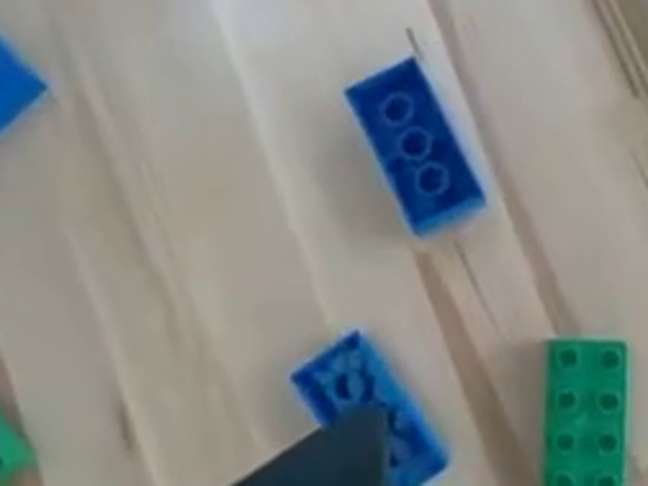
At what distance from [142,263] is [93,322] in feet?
0.10

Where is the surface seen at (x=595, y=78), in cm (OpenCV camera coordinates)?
(11.5, -7.0, 34.2)

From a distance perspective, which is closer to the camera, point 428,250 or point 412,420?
point 412,420

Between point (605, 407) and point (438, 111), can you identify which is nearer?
point (605, 407)

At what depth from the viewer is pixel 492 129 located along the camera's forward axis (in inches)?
13.73

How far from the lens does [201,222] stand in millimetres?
371

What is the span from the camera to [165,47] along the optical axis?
0.39m

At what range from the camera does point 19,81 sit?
0.38m

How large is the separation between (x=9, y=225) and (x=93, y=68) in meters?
0.08

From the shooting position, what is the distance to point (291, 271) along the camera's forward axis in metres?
0.36

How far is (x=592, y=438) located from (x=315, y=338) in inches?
4.77

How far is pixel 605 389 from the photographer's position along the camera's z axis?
0.30 meters

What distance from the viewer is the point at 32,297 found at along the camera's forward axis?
38.3cm

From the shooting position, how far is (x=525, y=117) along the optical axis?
34.6 centimetres

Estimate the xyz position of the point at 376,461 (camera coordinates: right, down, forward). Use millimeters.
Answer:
(6, 26, 97)

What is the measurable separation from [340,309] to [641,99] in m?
0.15

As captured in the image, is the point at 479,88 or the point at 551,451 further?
the point at 479,88

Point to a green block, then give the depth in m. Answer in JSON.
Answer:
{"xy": [587, 420], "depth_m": 0.306}
